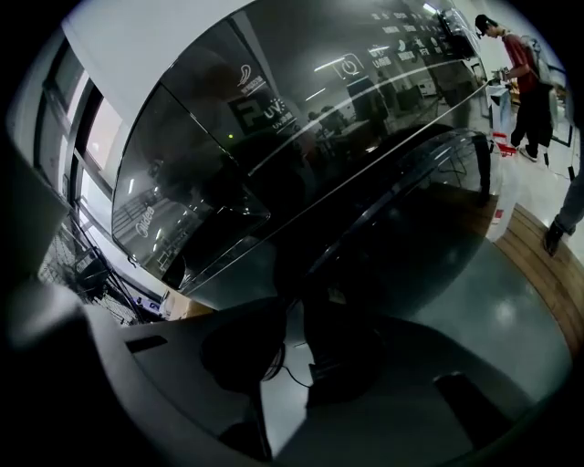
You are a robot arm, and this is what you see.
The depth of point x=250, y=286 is 6 in.
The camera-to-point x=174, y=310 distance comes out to 32 in.
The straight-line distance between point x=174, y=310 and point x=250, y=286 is 49 in.
